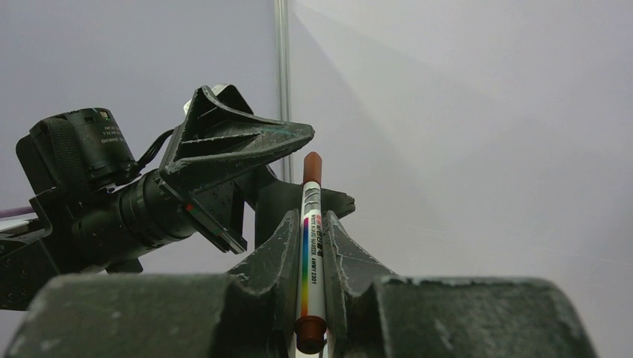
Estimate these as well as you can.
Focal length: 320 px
Question: Determine whether pixel column 105, row 101 is located at a distance greater than 30 cm from the camera. (Y/N)
Answer: Y

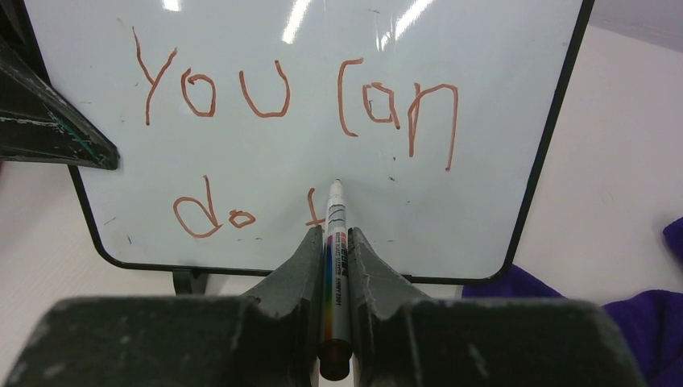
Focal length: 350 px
Question: Determine whether pixel column 434, row 245 is located at a distance greater than 42 cm from the camera. (Y/N)
Answer: N

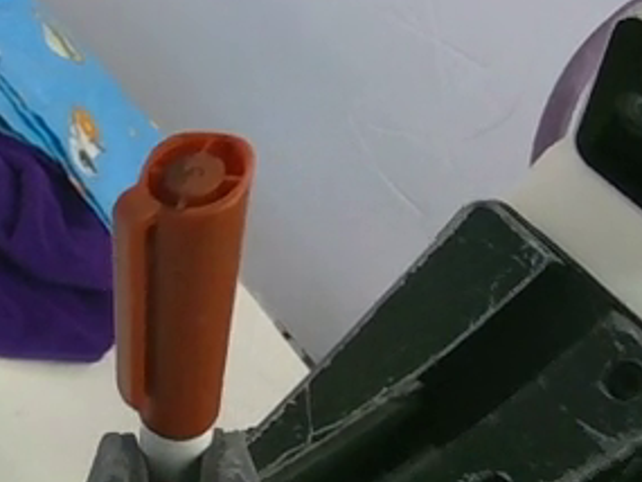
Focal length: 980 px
Question: Determine whether pixel column 179, row 354 is located at a distance greater than 30 cm from the camera. (Y/N)
Answer: N

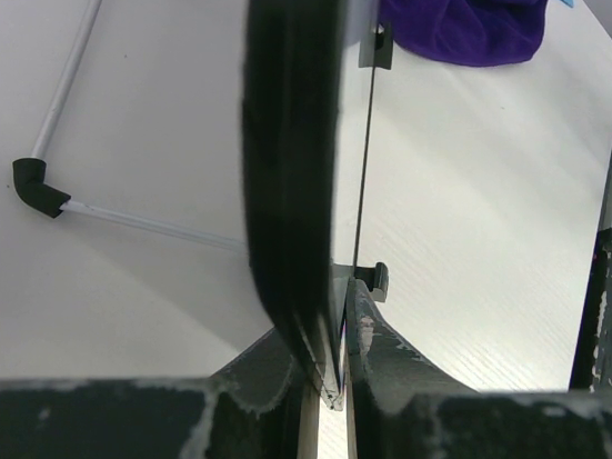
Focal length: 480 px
Question: Determine whether pixel column 495, row 135 is located at a distance greater than 20 cm from the camera. (Y/N)
Answer: Y

